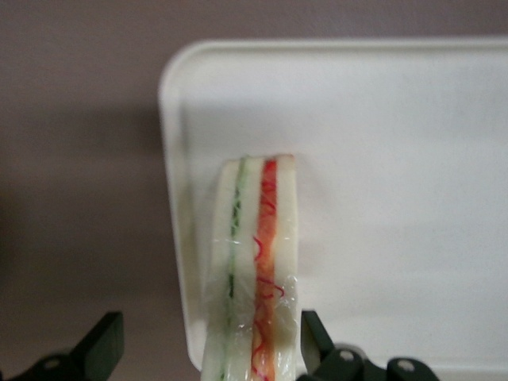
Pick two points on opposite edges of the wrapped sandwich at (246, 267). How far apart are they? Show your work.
Actual size ≈ 4.6 cm
Endpoints: (209, 266), (296, 269)
Size in the image = √((296 − 209)² + (269 − 266)²) = 87 px
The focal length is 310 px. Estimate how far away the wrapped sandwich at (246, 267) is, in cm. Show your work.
Distance from the camera = focal length × actual size / size in the image = 310 × 4.6 / 87 = 16.4 cm
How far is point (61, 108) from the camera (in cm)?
20.5
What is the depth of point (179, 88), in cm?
19.5
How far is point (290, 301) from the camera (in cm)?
15.2
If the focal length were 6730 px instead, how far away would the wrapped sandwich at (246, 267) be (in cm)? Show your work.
Distance from the camera = focal length × actual size / size in the image = 6730 × 4.6 / 87 = 355.8 cm
